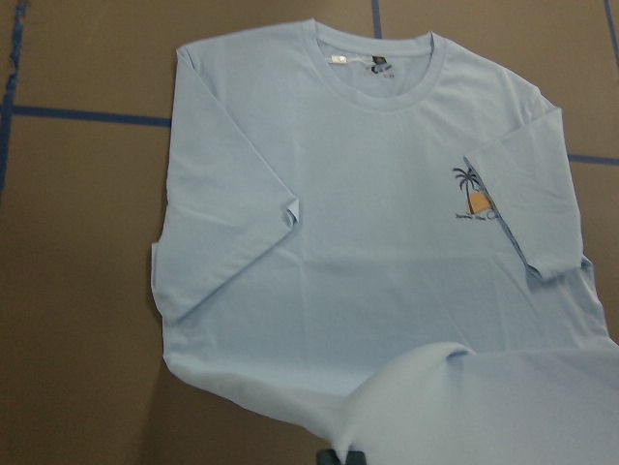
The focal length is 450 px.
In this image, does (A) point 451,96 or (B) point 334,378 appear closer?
(B) point 334,378

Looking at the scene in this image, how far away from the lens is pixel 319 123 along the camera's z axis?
0.507 meters

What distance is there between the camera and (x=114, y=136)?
45.1cm

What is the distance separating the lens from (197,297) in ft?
1.347

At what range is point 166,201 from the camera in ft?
1.457

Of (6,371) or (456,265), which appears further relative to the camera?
(456,265)

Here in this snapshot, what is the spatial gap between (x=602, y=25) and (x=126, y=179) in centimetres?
69.3

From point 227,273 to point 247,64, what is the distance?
24.2 centimetres

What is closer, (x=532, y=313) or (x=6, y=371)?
(x=6, y=371)

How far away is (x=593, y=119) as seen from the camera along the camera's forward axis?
0.603 metres

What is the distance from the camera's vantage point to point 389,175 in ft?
1.670

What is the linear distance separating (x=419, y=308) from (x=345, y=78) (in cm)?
27.6

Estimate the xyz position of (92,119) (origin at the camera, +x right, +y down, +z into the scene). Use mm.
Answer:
(-218, -116, 451)

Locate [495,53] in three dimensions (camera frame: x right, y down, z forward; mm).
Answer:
(245, -239, 594)

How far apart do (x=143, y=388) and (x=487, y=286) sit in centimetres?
36.8

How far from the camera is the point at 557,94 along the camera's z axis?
1.966 feet

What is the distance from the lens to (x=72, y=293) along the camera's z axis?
0.402 meters

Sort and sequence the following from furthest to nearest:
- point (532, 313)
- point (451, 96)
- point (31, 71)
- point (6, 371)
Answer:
point (451, 96), point (532, 313), point (31, 71), point (6, 371)

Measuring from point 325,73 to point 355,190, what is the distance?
0.146m

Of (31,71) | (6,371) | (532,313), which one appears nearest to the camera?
(6,371)

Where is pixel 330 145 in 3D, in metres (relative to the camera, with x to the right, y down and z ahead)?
(0.023, -0.100, 0.503)

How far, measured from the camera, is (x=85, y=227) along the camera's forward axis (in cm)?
42.2

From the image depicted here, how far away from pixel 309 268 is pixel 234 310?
0.087 m
